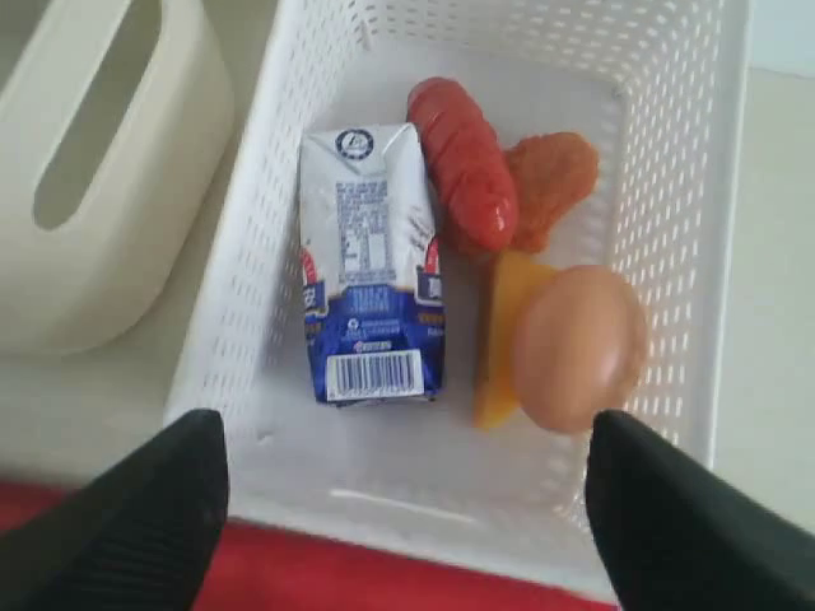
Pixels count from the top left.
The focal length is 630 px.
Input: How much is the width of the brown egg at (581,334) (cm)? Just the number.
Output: 4.0
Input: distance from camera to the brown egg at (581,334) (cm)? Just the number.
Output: 19.3
